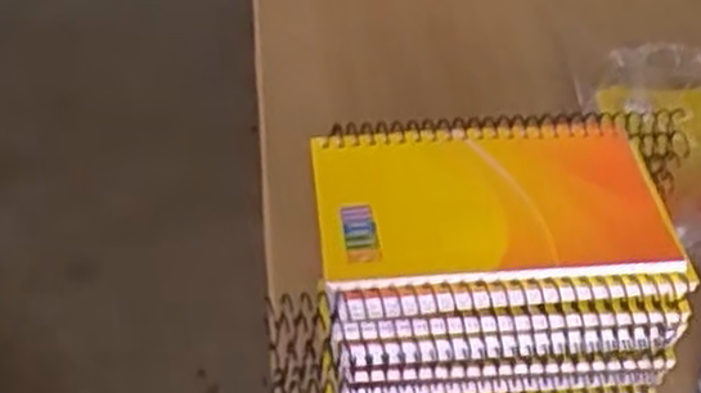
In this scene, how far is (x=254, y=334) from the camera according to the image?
1.896 metres

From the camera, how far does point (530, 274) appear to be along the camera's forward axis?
35.4 centimetres

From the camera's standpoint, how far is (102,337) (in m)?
1.861

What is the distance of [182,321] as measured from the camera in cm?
190.4

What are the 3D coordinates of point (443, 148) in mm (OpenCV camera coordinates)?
(39, -20, 406)

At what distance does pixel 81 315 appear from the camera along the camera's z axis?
1896mm

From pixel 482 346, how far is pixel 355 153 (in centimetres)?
9.7

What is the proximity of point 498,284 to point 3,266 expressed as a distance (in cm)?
178.4

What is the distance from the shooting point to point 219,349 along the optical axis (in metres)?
1.873

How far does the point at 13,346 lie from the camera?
184.9cm

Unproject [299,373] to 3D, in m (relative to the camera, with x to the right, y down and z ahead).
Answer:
(-0.020, 0.070, 0.380)

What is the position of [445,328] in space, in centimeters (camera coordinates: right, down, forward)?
(3.6, 4.9, 36.0)

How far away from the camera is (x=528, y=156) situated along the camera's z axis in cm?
40.5

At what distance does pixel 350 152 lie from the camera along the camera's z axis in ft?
1.343
